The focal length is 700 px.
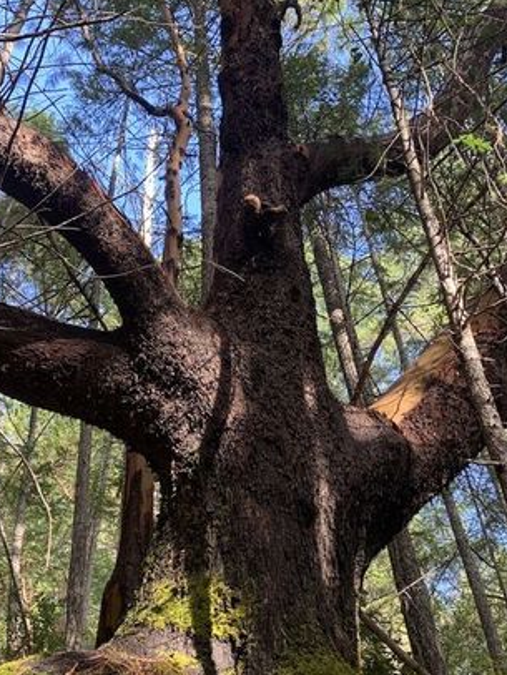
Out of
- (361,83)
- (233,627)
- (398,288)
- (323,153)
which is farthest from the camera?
(398,288)

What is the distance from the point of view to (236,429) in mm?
3876

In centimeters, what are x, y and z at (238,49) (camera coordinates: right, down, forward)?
(-12, -222, 541)

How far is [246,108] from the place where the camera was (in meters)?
5.20

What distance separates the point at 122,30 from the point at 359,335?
1043 centimetres

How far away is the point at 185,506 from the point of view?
12.1 ft

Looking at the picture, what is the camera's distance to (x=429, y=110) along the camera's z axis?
12.1 ft

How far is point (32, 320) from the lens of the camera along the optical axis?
156 inches

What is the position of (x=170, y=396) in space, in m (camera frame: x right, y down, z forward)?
(-0.47, 0.33, 3.92)

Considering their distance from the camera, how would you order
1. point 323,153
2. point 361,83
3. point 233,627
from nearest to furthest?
point 233,627
point 323,153
point 361,83

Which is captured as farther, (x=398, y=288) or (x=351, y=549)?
(x=398, y=288)

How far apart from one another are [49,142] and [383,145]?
253 cm

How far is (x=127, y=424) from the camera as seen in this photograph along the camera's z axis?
3.95 meters

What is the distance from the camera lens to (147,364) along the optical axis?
3.93m

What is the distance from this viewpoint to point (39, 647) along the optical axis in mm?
7164

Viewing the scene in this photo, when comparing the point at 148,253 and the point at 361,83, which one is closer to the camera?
the point at 148,253

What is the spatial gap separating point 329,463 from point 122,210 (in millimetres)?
2150

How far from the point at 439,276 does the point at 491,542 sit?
37.8 feet

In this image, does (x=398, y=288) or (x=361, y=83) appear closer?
(x=361, y=83)

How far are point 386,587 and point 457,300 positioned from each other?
1952 cm

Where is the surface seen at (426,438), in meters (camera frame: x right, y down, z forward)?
(1.12, 0.65, 4.51)

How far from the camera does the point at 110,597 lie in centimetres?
476

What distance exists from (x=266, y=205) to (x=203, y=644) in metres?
2.66
